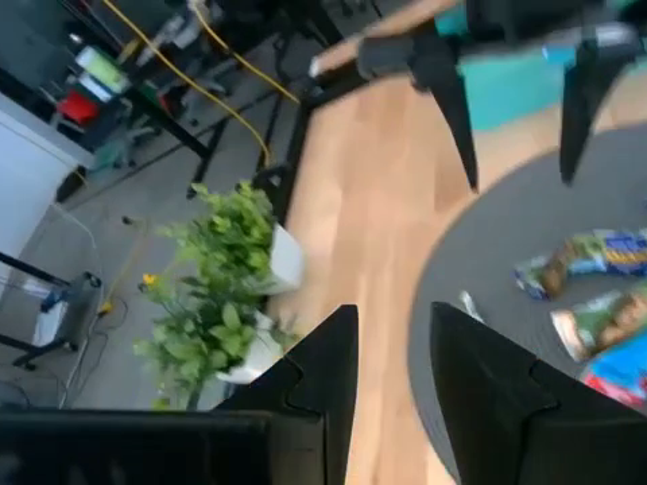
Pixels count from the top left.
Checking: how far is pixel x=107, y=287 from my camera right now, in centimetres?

304.0 cm

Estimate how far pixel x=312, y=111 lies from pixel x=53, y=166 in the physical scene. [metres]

4.098 m

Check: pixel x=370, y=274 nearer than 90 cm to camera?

yes

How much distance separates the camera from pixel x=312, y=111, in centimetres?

80.1 cm

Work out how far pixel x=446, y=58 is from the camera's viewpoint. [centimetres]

24.3 cm

